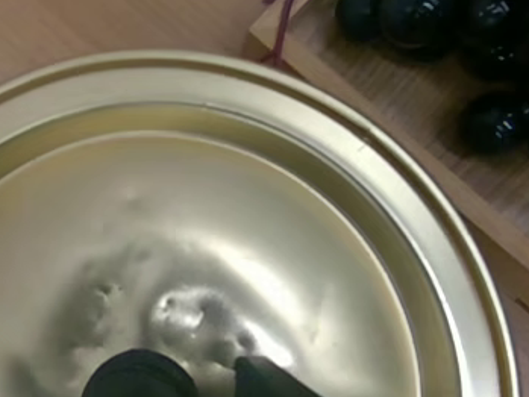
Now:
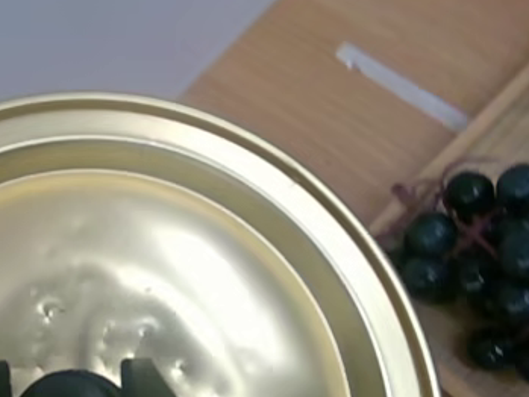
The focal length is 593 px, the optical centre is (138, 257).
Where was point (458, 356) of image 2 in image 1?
[442, 140]
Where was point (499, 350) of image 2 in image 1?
[508, 123]
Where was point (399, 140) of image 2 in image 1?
out of view
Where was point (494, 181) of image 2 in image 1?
out of view
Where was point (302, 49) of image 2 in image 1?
out of view
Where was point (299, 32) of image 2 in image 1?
out of view
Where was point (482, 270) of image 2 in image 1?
out of view
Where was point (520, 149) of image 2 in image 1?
out of view
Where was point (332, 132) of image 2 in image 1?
out of view
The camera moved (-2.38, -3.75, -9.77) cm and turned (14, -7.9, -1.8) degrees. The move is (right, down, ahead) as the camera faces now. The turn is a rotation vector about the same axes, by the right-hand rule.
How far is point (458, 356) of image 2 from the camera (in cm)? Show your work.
Match in image 1: (442, 140)
Lens distortion: small
With the camera's turn undone = (442, 140) rotated by (-14, 7.9, 1.8) degrees = (549, 295)
Parallax in x = 549 - 458 = 91 px
Pixels from centre = 549 - 138 = 411 px
Depth = (focal length * move right - pixels from centre * move ahead) / parallax = (593 * (-2.38) - 411 * (-9.77)) / 91 = (-1411.34 - (-4015.47)) / 91 = 2604.13 / 91 = 28.6 cm
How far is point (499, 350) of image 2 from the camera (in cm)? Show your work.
Match in image 1: (508, 123)
Lens distortion: too large to triangulate
Estimated depth: about 26.7 cm
